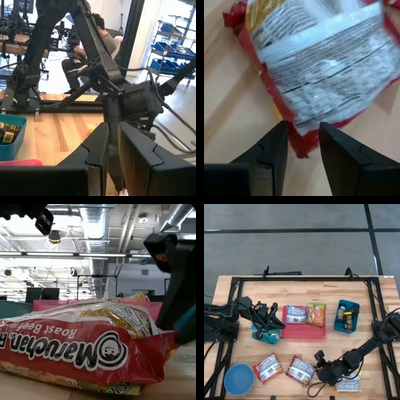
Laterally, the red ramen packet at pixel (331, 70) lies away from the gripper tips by 1.6 cm to the right.
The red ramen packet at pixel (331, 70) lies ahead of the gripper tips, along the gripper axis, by 0.9 cm.
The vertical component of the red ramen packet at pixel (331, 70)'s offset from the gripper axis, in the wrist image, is 3.4 cm up.
